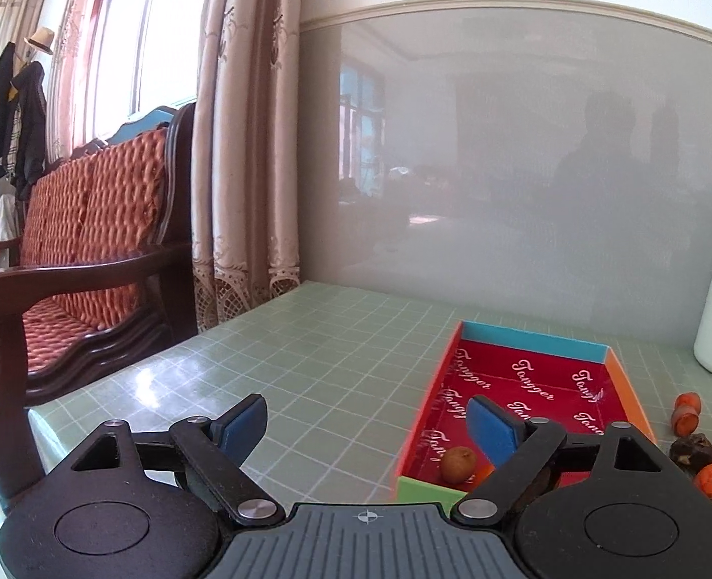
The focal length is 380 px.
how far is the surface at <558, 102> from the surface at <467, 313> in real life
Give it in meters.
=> 0.374 meters
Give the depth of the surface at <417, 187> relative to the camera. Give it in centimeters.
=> 62.4 centimeters
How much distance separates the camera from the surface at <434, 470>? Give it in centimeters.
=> 24.6 centimeters
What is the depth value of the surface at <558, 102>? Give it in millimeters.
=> 475 millimeters
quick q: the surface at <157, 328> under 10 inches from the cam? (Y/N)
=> N
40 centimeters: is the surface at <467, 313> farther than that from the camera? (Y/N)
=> Y
